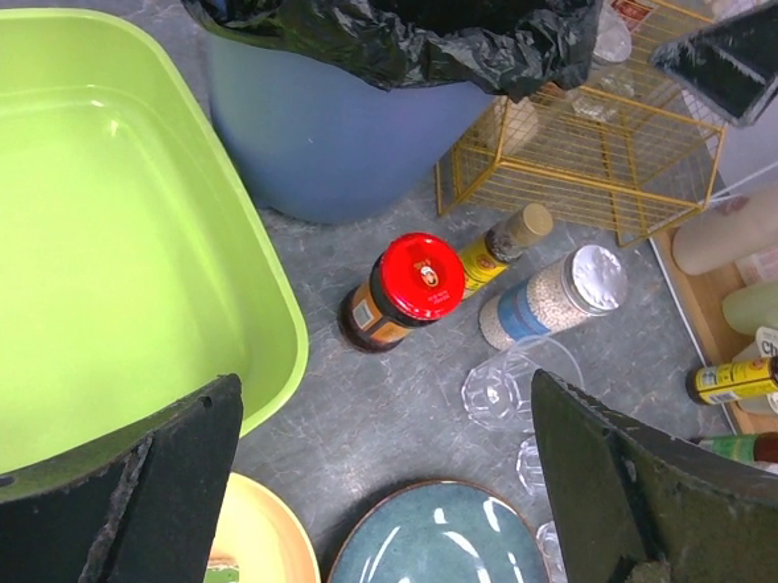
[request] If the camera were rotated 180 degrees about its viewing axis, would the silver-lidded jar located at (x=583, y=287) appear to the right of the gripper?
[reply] No.
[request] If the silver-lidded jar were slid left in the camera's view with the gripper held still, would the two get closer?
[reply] Yes.
